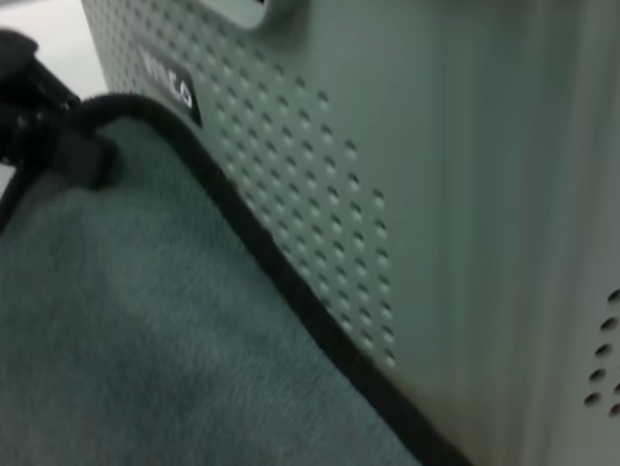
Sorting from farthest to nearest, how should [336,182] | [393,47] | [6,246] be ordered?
[6,246] > [336,182] > [393,47]

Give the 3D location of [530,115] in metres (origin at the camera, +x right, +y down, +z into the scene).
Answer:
(0.046, -0.024, 0.183)

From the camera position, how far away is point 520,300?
0.718 ft

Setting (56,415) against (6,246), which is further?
(6,246)

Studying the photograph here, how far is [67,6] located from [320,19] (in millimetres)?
493

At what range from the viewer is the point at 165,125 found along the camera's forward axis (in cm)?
34.6

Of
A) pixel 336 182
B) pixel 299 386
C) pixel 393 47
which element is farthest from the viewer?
pixel 299 386

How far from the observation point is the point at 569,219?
0.656 ft

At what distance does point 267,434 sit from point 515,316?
0.095 m

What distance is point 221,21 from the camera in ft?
0.835

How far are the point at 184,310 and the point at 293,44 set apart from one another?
0.122 metres

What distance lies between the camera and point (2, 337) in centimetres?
34.1

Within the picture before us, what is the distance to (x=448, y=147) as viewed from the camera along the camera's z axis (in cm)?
19.8

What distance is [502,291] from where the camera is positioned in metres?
0.218

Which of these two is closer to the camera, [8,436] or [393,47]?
[393,47]

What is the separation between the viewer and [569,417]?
248 millimetres

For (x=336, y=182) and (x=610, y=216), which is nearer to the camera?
(x=610, y=216)

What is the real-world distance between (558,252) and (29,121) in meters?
0.236

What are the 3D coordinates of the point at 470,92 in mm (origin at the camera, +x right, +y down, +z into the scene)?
(34, -30, 185)

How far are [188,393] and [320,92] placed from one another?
120 millimetres

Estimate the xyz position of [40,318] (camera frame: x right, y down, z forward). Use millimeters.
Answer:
(-102, 32, 339)

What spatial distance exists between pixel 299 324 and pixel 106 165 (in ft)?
0.365

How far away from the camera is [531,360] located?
232 mm
